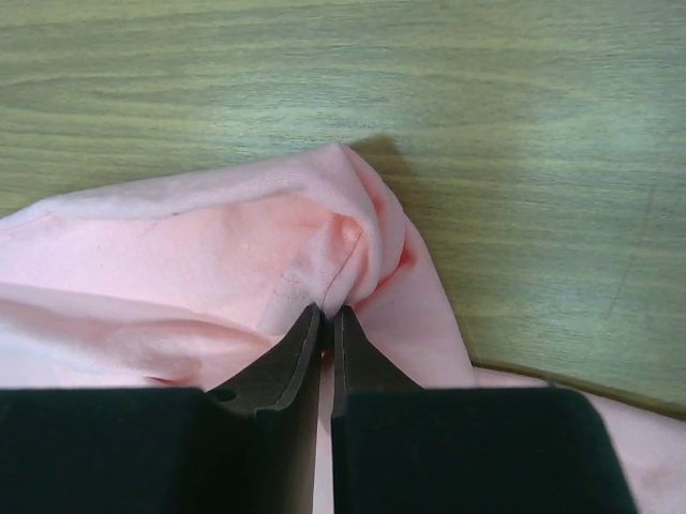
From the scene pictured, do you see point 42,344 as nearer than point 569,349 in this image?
No

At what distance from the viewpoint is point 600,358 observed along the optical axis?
15.9 cm

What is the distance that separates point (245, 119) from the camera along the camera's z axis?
171mm

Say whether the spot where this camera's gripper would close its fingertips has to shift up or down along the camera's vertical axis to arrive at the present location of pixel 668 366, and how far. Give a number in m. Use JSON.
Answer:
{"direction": "down", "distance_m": 0.020}

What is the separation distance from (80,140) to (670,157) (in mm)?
242

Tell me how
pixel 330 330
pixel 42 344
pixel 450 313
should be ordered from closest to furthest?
1. pixel 330 330
2. pixel 450 313
3. pixel 42 344

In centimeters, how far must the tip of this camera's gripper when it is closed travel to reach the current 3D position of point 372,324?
2.6

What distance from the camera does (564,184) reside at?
0.144 m

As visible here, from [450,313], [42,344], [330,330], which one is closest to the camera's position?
[330,330]

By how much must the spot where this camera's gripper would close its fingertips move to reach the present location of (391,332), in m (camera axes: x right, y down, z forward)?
(0.024, 0.010, 0.020)

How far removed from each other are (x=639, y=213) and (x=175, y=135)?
183mm

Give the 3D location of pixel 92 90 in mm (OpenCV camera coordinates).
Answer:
(-115, -77, 189)

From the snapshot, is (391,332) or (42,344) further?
(42,344)

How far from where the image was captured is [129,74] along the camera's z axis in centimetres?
18.1

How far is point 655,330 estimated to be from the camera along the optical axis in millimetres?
150

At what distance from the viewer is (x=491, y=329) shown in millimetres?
169

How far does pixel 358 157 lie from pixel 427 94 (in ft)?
0.107

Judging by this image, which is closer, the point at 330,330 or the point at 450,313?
the point at 330,330

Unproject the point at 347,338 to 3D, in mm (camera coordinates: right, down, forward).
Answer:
(0, 21, 109)

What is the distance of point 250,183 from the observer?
16.6cm

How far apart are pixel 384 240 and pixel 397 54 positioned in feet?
0.215

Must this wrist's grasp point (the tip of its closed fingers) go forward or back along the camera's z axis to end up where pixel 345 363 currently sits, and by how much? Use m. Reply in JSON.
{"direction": "back", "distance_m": 0.057}

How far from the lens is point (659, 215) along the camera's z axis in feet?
0.454

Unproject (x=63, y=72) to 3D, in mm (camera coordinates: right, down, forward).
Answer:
(-129, -86, 191)

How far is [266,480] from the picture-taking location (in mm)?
60

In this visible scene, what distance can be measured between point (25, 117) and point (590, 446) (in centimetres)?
26.2

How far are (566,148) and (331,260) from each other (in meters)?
0.089
